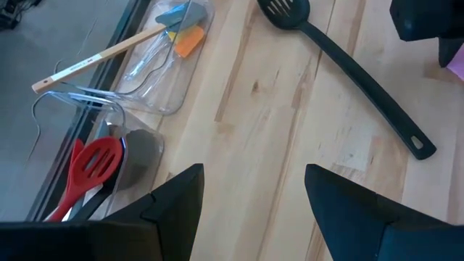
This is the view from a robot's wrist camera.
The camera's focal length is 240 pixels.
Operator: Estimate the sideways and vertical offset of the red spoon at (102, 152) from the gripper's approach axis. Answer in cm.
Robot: Shift 20.2 centimeters left and 8.8 centimeters down.
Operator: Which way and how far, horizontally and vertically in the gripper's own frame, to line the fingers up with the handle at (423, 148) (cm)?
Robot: Go 21.3 centimeters right and 5.7 centimeters down.
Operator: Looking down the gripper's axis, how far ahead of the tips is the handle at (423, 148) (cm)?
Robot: 15.6 centimeters along the approach axis.
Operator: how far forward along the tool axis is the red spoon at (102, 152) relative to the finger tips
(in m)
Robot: Approx. 0.211 meters.
